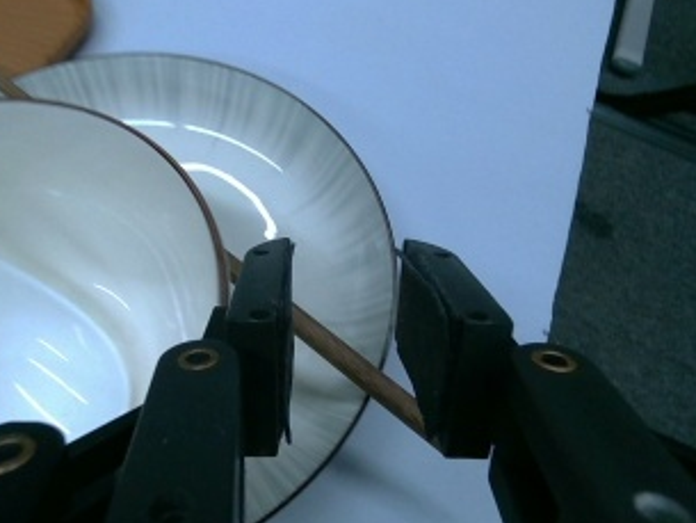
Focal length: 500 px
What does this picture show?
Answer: It shows a black gripper with its jaws open around a brown stick, beside a bowl resting on a plate.
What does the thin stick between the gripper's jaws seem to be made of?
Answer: It seems to be made of wood.
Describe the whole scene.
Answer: A white bowl with a brown rim sits on a pale plate with a dark rim, on a light-coloured surface. A thin brown stick runs underneath the bowl and across the plate, and the two black jaws of a gripper are in the foreground. A rounded brown object is at the top left, and a dark grey area lies to the right.
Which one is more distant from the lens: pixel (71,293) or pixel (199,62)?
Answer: pixel (199,62)
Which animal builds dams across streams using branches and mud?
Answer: The beaver.
